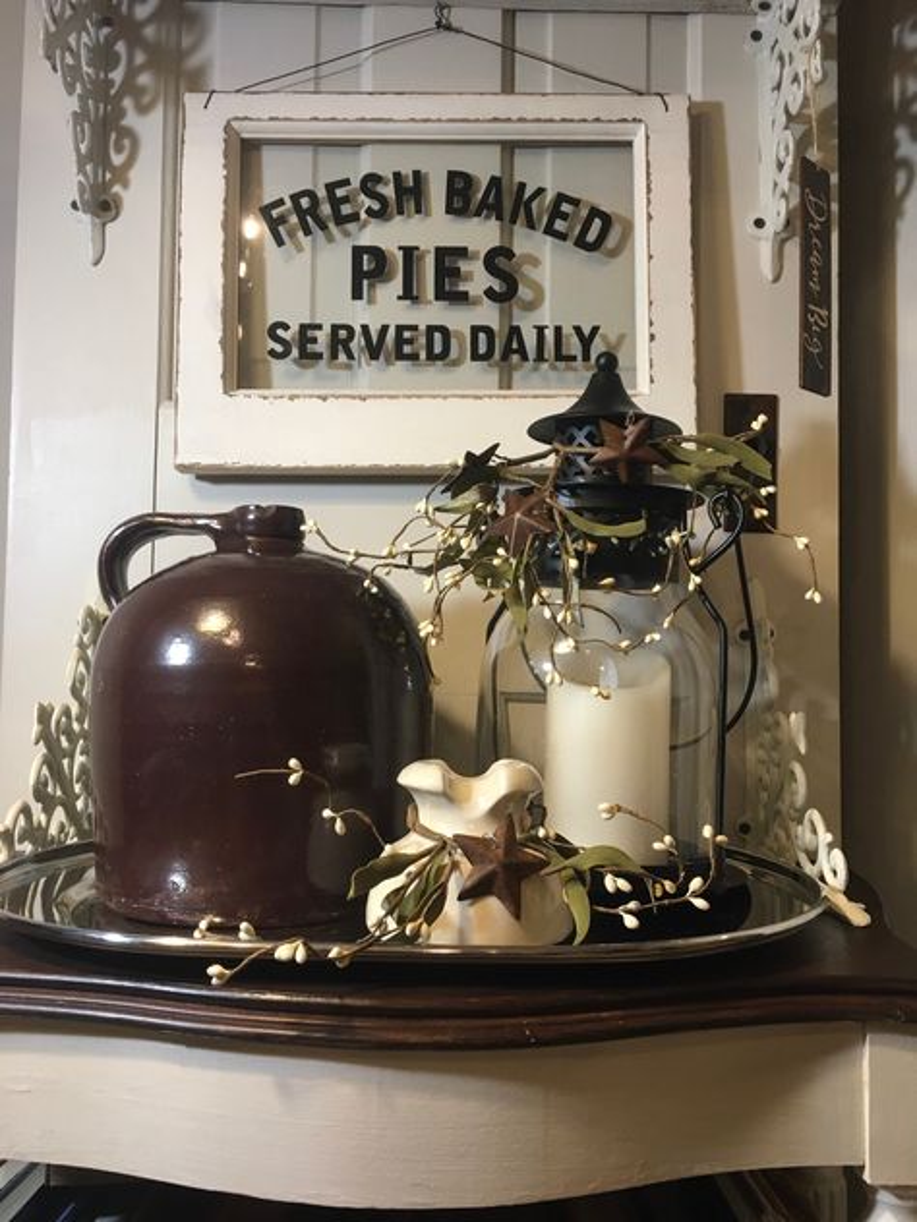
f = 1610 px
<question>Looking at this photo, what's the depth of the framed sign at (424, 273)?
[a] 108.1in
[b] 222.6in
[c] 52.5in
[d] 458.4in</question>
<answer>c</answer>
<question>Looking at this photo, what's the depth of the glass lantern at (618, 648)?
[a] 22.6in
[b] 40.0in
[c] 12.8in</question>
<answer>b</answer>
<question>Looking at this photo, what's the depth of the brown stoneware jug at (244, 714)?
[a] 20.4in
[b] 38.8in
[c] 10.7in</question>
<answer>b</answer>
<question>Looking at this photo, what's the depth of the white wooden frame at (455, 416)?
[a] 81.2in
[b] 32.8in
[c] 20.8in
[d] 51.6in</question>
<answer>d</answer>
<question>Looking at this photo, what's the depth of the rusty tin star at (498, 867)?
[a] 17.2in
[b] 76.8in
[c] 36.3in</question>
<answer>c</answer>
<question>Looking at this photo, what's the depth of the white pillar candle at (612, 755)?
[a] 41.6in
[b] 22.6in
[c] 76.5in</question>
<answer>a</answer>
